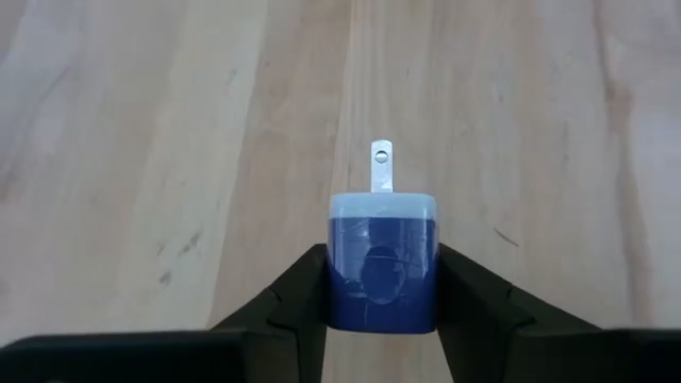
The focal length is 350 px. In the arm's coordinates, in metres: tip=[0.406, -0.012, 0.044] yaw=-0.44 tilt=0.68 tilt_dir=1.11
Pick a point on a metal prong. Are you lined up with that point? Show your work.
Metal prong: at (382, 171)
Spot straight below the gripper: (375, 255)
Gap right in the picture ≈ 0.000 m
Gap up in the picture ≈ 0.020 m
Picture right, in the arm's axes = (cos(yaw), sin(yaw)) = (cos(-0.44), sin(-0.44)) = (0.905, -0.426)
Picture up, in the arm's axes = (-sin(yaw), cos(yaw)) = (0.426, 0.905)
Move = gap right × picture right + gap up × picture up = 0.000 × (0.905, -0.426) + 0.020 × (0.426, 0.905) = (0.009, 0.018) m
Target = tip + move = (0.406, -0.012) + (0.009, 0.018) = (0.415, 0.006) m
Length of the move = √(0.009² + 0.018²) = 0.02012 m
Lined up (within 0.02 m)? 0.02012 ≥ 0.02, so no
